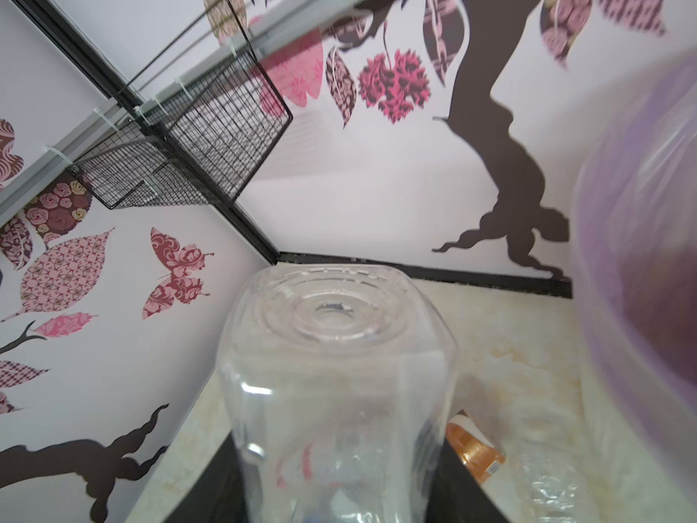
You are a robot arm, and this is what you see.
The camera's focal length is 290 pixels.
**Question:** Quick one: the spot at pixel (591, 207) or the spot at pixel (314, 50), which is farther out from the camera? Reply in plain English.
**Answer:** My answer is the spot at pixel (314, 50).

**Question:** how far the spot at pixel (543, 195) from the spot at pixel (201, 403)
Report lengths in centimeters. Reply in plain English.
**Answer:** I get 69.7 centimetres.

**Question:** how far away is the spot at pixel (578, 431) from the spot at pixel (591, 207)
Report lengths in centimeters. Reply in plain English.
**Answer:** Roughly 29.7 centimetres in a straight line.

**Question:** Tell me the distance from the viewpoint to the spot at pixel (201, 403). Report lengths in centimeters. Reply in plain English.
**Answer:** Around 60.9 centimetres.

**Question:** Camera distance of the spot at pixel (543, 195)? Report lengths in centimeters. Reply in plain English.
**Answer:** I'd say 37.7 centimetres.

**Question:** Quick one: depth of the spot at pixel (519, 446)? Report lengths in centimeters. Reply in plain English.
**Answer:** The spot at pixel (519, 446) sits about 35.3 centimetres away.

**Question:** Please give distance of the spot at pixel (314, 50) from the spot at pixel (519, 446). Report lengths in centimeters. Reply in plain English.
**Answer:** approx 49.0 centimetres

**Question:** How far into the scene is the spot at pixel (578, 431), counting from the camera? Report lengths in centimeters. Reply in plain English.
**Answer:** Estimated at 33.9 centimetres.

